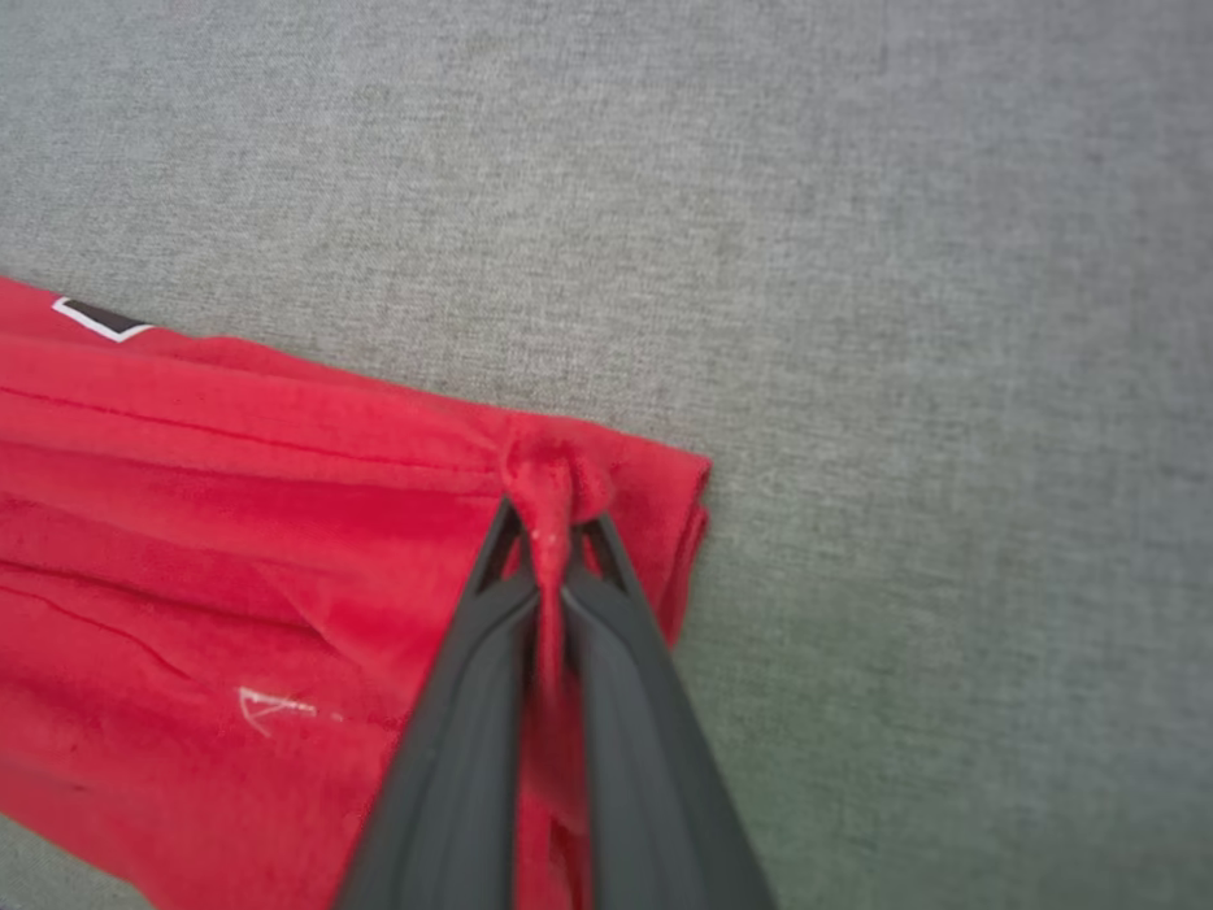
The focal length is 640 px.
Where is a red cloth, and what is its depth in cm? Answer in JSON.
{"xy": [108, 521], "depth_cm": 15.7}
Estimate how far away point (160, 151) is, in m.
0.20
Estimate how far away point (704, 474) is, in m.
0.13
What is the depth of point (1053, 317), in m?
0.13
